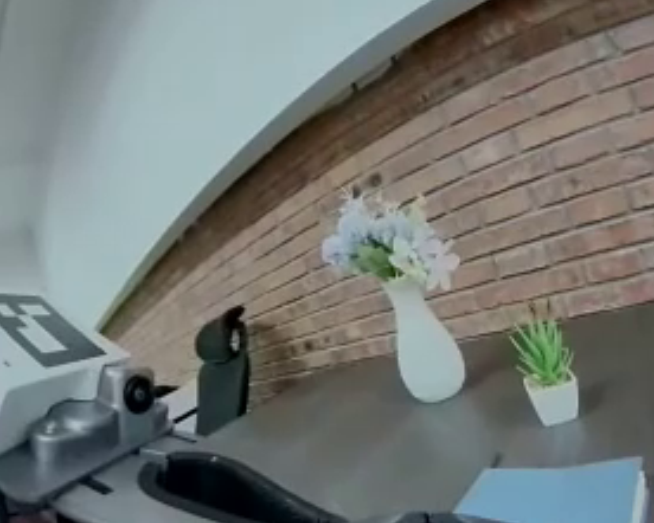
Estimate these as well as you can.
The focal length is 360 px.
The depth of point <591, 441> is 9.7 inches.
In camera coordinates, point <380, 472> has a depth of 14.8 inches.
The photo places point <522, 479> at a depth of 9.2 inches.
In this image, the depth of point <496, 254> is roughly 28.5 inches.
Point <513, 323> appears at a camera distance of 28.0 inches.
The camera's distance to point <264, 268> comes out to 50.1 inches.
